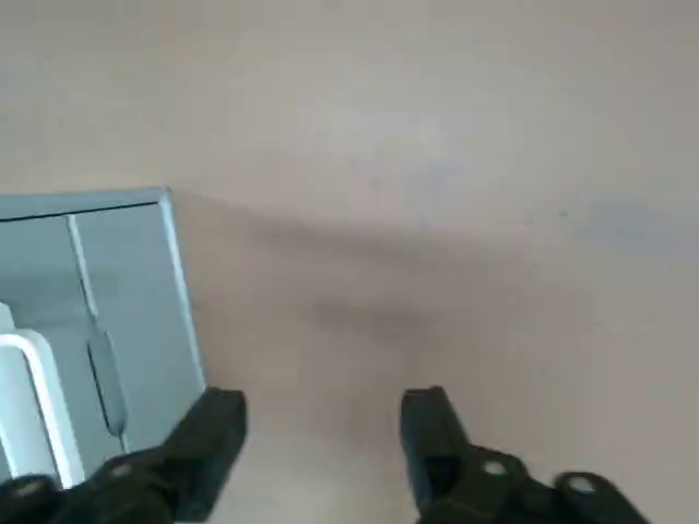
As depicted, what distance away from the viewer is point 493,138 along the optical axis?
473mm

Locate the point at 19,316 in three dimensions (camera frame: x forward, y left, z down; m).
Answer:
(0.305, 0.243, 0.036)

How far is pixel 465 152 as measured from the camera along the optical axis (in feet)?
1.568

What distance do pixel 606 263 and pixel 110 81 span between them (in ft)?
2.038

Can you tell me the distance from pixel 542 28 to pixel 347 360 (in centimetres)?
43.9

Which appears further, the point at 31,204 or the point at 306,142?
the point at 306,142

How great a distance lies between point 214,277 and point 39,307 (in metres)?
0.223

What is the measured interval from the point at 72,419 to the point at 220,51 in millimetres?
403

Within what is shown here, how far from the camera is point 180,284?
0.530 metres

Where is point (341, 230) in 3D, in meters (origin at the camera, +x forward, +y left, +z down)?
(0.508, 0.014, -0.043)

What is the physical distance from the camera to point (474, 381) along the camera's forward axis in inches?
20.91

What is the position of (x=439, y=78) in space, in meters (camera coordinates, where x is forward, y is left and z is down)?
(0.465, -0.096, -0.209)

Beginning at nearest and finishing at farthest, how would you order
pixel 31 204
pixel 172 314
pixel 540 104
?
pixel 31 204
pixel 540 104
pixel 172 314

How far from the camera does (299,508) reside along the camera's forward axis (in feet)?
1.947

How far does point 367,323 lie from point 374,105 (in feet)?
0.850

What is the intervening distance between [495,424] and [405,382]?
0.128 meters

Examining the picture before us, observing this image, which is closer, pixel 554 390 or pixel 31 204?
pixel 31 204

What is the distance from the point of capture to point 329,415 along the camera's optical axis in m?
0.559

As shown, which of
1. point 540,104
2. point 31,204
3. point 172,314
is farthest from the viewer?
point 172,314

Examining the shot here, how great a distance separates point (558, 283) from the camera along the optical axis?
0.498 meters

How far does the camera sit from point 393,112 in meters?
0.476

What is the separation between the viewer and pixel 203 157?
0.506 metres
